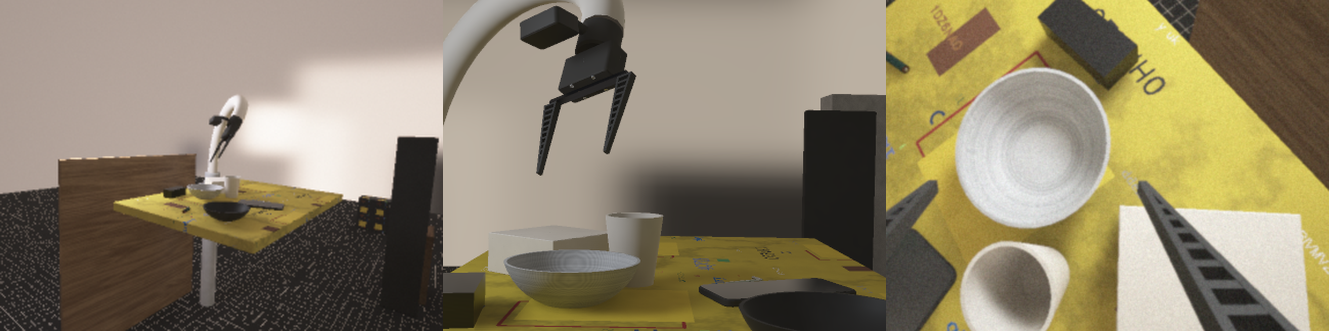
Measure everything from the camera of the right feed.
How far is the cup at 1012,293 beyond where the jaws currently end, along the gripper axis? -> About 2.7 in along the axis.
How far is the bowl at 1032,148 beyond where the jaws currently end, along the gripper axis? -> About 5.9 in along the axis.
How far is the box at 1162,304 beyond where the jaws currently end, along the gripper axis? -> About 0.9 in along the axis.
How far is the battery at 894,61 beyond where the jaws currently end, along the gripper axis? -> About 9.4 in along the axis.
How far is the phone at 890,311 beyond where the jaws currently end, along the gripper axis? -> About 3.8 in along the axis.
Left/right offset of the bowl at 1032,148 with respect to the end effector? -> About 0.6 in left, I think.
